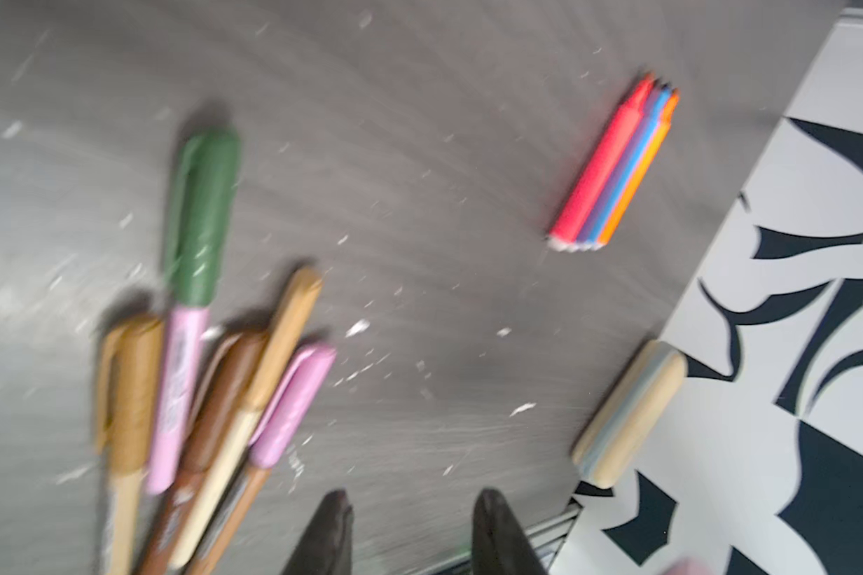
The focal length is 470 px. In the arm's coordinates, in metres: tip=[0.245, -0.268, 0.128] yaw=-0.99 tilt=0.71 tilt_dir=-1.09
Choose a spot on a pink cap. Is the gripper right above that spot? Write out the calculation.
Pink cap: pixel (310, 365)
Spot straight below the gripper: (208, 284)
Gap right in the image: about 0.035 m
Gap up in the image: about -0.058 m
Image right, in the arm's axes = (cos(yaw), sin(yaw)) = (cos(-0.99), sin(-0.99)) = (0.549, -0.836)
Image up, in the arm's axes = (-sin(yaw), cos(yaw)) = (0.836, 0.549)
Move = gap right * image right + gap up * image up = 0.035 * (0.549, -0.836) + (-0.058) * (0.836, 0.549) = (-0.029, -0.061) m
Target = tip + move = (0.245, -0.268) + (-0.029, -0.061) = (0.216, -0.329) m
Length of the move = sqrt((-0.029)^2 + (-0.061)^2) = 0.068 m
Lined up (within 0.02 m)? 0.068 >= 0.02, so no
